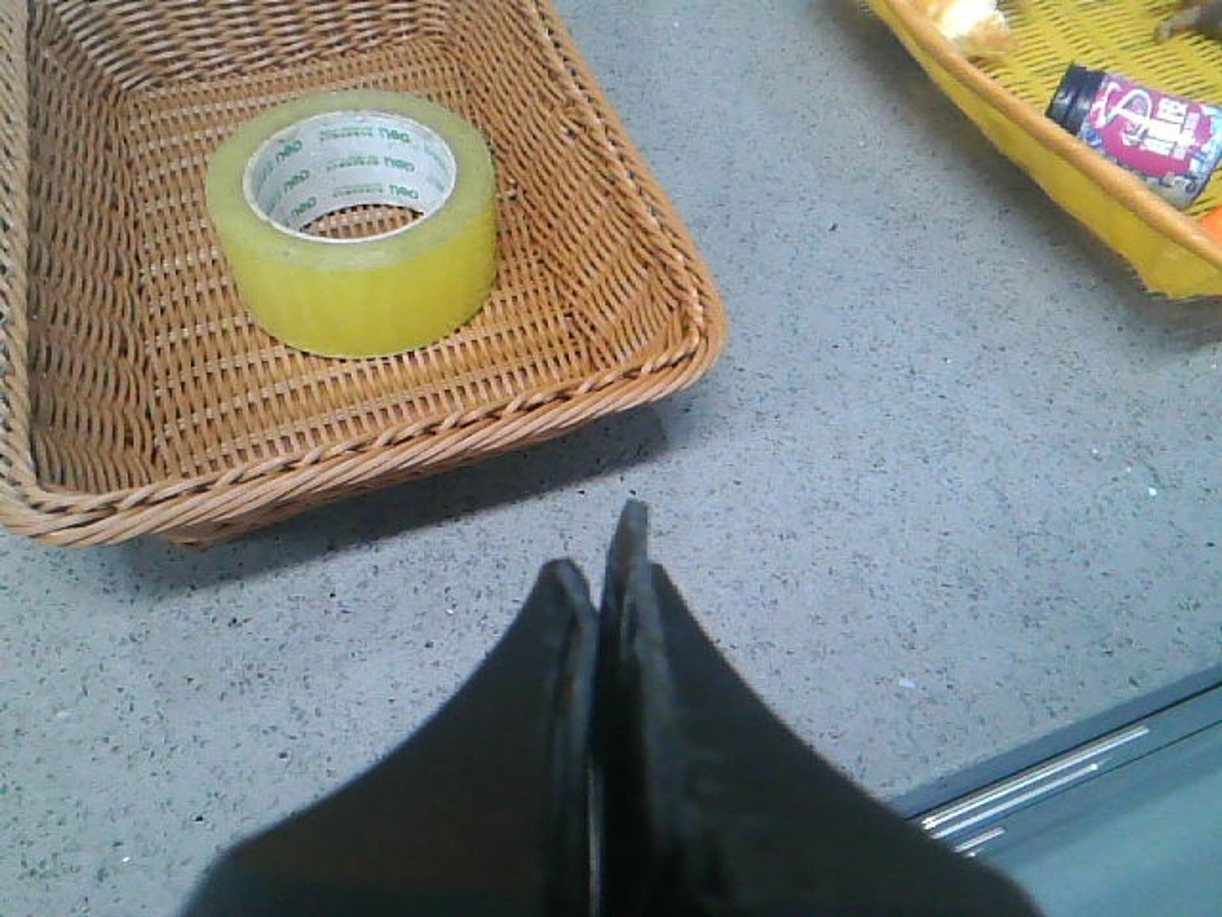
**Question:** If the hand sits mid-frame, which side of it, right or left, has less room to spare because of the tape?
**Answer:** Left.

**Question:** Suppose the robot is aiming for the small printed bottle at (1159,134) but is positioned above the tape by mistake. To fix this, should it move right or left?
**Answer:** Right.

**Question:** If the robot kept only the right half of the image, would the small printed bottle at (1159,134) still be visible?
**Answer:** Yes.

